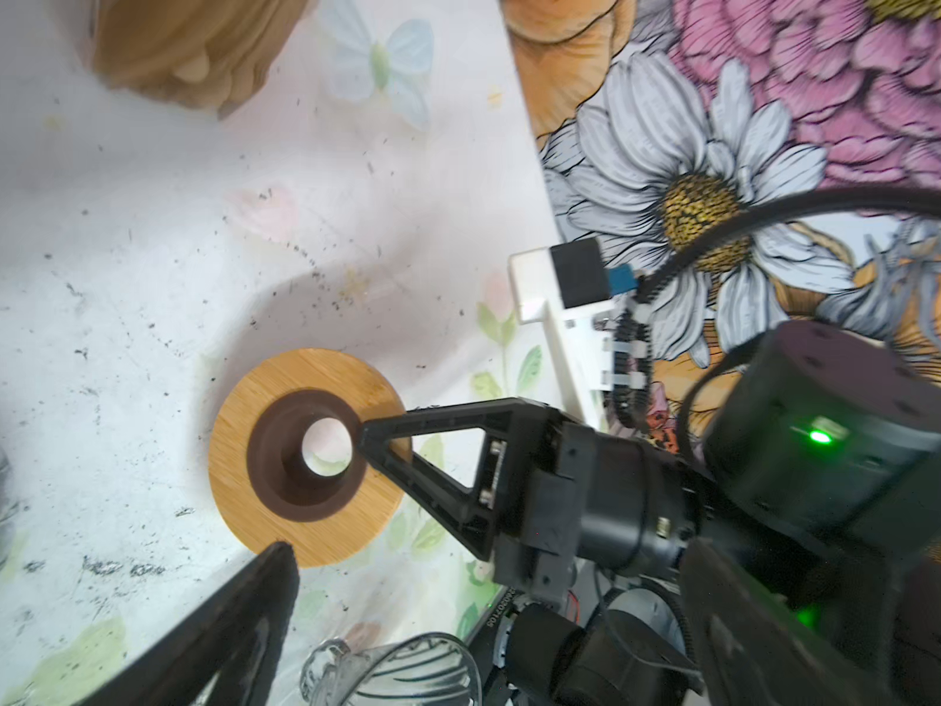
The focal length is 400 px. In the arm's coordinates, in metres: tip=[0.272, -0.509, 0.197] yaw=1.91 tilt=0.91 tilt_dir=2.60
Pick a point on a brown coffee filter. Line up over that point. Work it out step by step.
Brown coffee filter: pixel (276, 501)
Where the gripper would land: (273, 462)
Offset right in the image ≈ -0.001 m
Offset up in the image ≈ -0.017 m
Image right, in the arm's axes = (cos(yaw), sin(yaw)) = (cos(1.91), sin(1.91)) = (-0.333, 0.943)
Image up, in the arm's axes = (-sin(yaw), cos(yaw)) = (-0.943, -0.333)
Move = offset right * image right + offset up * image up = -0.001 * (-0.333, 0.943) + (-0.017) * (-0.943, -0.333) = (0.016, 0.005) m
New position = tip + move = (0.272, -0.509) + (0.016, 0.005) = (0.288, -0.504) m
Length of the move = sqrt(0.016^2 + 0.005^2) = 0.017 m
Lined up to begin with (within 0.02 m)? 0.017 < 0.02, so yes
